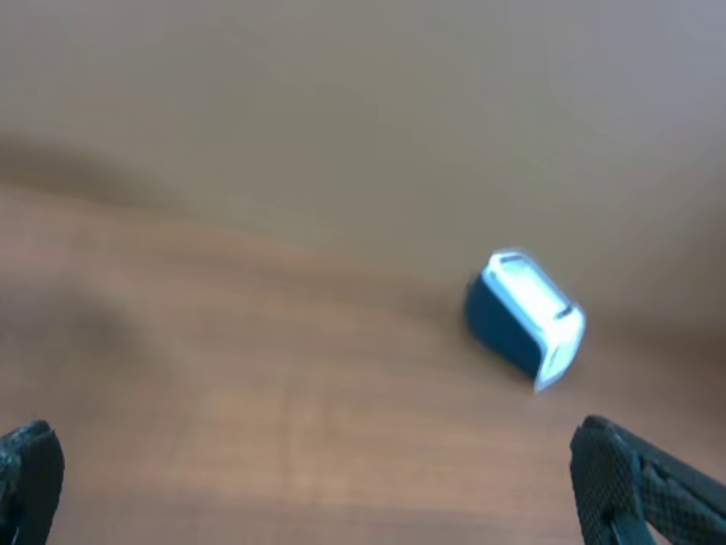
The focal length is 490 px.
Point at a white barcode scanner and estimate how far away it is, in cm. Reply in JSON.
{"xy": [525, 320], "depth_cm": 48.8}
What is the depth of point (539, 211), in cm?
66.0
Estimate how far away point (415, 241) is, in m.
0.664
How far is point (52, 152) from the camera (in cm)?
55.8
